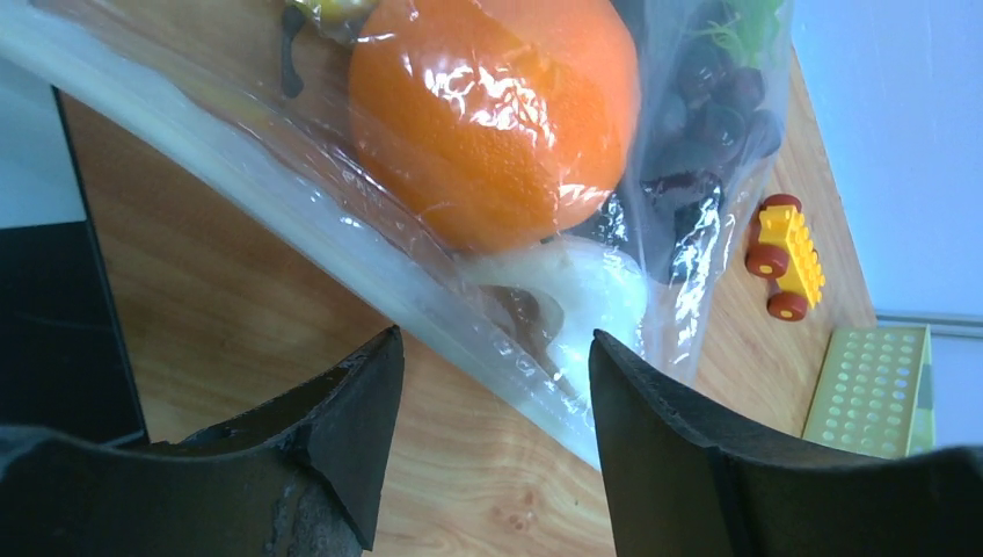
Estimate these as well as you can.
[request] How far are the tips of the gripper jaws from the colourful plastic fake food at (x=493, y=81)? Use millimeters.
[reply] 73
